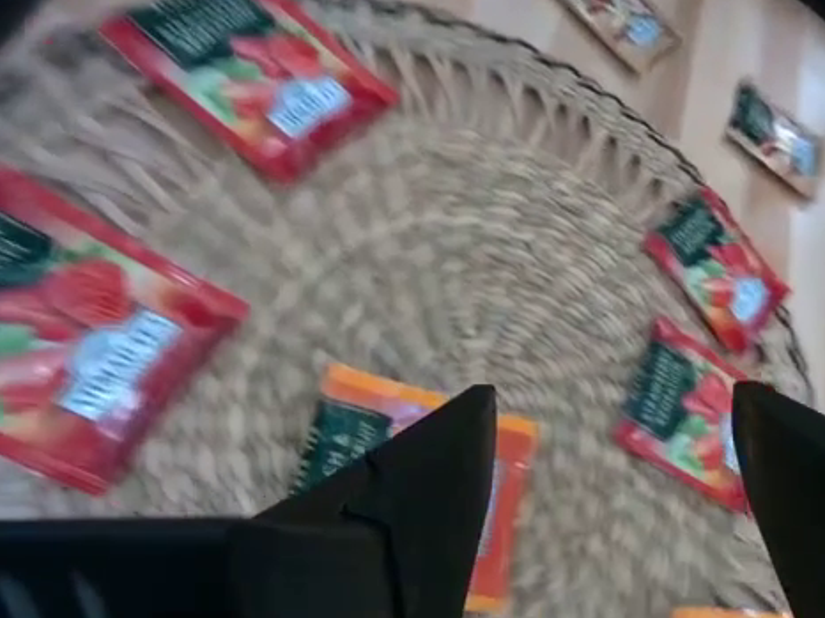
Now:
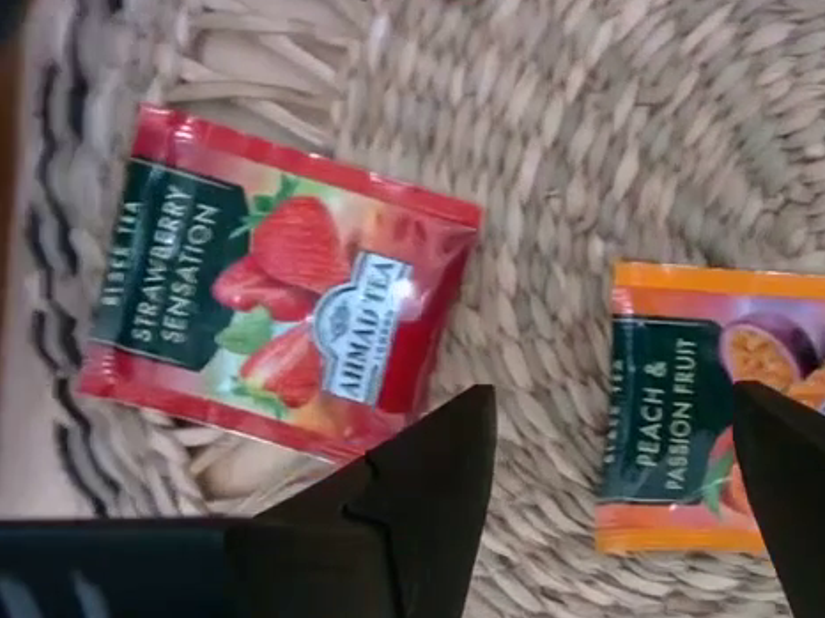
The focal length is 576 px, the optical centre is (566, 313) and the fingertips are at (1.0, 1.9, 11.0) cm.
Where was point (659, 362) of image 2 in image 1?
[345, 435]
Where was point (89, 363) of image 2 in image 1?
out of view
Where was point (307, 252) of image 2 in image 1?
[92, 296]
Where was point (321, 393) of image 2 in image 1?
[50, 405]
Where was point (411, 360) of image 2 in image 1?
[150, 397]
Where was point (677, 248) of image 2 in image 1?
[374, 368]
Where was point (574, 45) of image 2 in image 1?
[338, 234]
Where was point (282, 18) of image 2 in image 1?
[144, 155]
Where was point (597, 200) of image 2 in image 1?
[328, 327]
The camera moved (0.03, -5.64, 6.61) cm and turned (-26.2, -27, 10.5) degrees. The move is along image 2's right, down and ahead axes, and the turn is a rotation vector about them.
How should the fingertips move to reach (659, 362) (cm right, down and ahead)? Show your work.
In image 1: (345, 435)
Lens distortion: small
Corrected for the turn = (345, 435) rotated by (26.2, 27, -10.5) degrees = (630, 176)
Parallax in y = 176 - 362 = -186 px
Pixels from centre = 176 - 313 = -137 px
Depth = (focal length × move down - pixels from centre × move ahead) / parallax = (576 × (-5.64) - (-137) × 6.61) / (-186) = (-3248.64 - (-905.57)) / (-186) = -2343.07 / (-186) = 12.6 cm
Right of the camera = (x - centre x) × depth / focal length = (659 - 566) × 12.6 / 576 = 2.0 cm
Down from the camera = (y - centre y) × depth / focal length = (362 - 313) × 12.6 / 576 = 1.1 cm
Offset = (right, down, depth) - fingertips = (2.0, 1.1, 12.6) - (1.0, 1.9, 11.0) = (1.0, -0.8, 1.6) cm
Between the fingers? no
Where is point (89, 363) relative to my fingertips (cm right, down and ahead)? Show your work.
In image 1: out of view, so can't triangulate
Estimated depth ≈ 12.7 cm
Right of the camera ≈ -10.7 cm
Down from the camera ≈ 1.1 cm
Offset = (right, down, depth) - fingertips = (-10.7, 1.1, 12.7) - (1.0, 1.9, 11.0) = (-11.7, -0.8, 1.7) cm
Between the fingers? no
